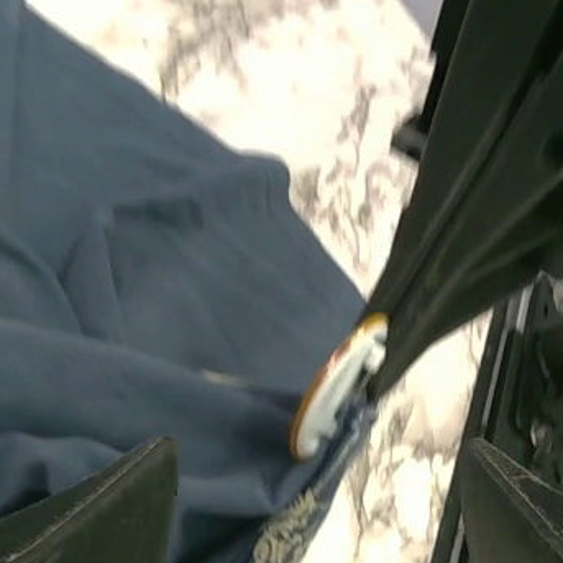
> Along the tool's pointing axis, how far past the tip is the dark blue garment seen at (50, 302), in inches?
4.4 in
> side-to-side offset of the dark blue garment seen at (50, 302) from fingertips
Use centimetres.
11.6 cm left
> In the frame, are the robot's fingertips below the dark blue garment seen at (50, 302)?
yes
